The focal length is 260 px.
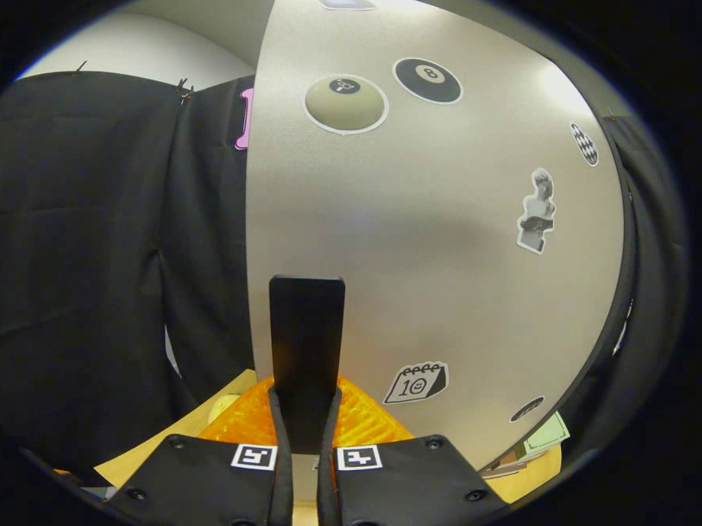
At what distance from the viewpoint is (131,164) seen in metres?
0.351

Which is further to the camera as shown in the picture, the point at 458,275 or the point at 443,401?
the point at 443,401

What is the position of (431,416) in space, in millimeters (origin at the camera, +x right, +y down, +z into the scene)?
(69, 132, 155)

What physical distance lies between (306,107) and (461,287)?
0.456ft

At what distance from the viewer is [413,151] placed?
0.119 m

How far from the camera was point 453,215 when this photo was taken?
12.6 cm

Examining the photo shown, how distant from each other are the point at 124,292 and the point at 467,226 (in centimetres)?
60.5

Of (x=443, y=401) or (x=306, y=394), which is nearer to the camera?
(x=306, y=394)

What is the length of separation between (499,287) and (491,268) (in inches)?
0.63

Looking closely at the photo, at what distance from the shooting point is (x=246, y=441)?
0.206 ft

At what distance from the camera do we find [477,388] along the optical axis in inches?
6.11

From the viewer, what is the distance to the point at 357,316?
0.432 ft

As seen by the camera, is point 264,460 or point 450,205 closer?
point 264,460

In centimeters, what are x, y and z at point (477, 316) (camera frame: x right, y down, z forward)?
(7.9, 3.6, 13.8)

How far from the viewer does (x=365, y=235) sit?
123 millimetres

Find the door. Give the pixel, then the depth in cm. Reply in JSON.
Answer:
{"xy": [431, 242], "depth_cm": 12.7}

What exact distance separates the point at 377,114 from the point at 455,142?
0.047 metres

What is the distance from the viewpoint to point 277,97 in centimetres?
10.6
